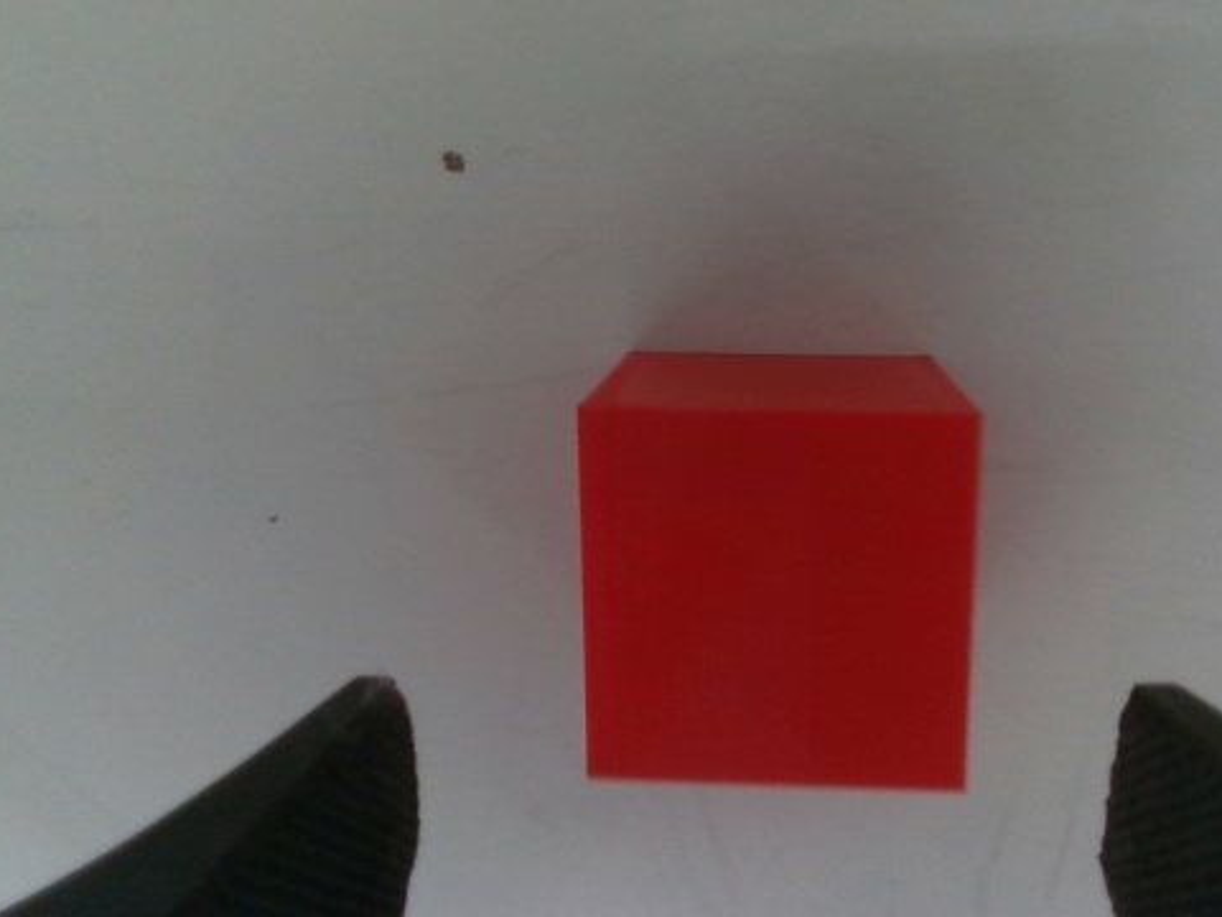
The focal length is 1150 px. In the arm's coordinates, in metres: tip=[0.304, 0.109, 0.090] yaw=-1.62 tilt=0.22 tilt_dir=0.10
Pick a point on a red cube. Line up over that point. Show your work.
Red cube: pixel (777, 566)
Going straight down, the gripper lands at: (755, 716)
Gap right in the picture ≈ 0.002 m
Gap up in the picture ≈ 0.018 m
Picture right, in the arm's axes = (cos(yaw), sin(yaw)) = (cos(-1.62), sin(-1.62)) = (-0.049, -0.999)
Picture up, in the arm's axes = (-sin(yaw), cos(yaw)) = (0.999, -0.049)
Move = gap right × picture right + gap up × picture up = 0.002 × (-0.049, -0.999) + 0.018 × (0.999, -0.049) = (0.018, -0.003) m
Target = tip + move = (0.304, 0.109) + (0.018, -0.003) = (0.322, 0.106) m
Distance to move = √(0.018² + (-0.003)²) = 0.018 m
Already lined up (within 0.02 m)? 0.018 < 0.02, so yes
